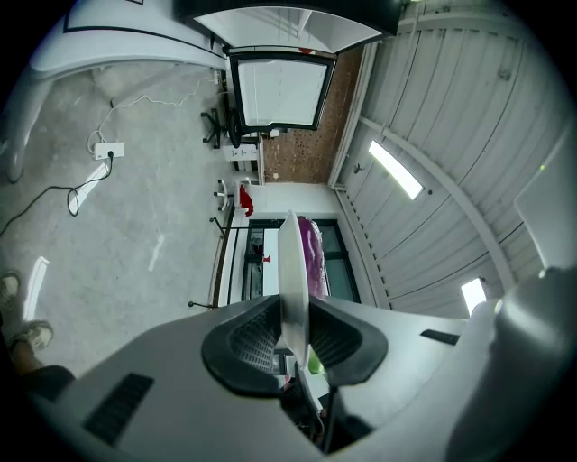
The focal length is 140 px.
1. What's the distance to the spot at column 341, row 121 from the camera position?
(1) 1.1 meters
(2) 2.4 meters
2
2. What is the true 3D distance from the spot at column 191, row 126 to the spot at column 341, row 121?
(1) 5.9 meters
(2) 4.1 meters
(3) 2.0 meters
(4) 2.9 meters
4
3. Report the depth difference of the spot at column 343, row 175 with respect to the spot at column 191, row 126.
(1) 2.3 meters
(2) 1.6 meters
1
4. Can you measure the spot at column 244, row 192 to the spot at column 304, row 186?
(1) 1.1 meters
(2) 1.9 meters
2
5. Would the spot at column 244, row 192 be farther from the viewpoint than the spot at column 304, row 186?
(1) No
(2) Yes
1
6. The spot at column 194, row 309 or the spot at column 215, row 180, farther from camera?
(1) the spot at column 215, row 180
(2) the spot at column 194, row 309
1
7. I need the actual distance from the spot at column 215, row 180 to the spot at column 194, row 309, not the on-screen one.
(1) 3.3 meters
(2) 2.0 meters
2
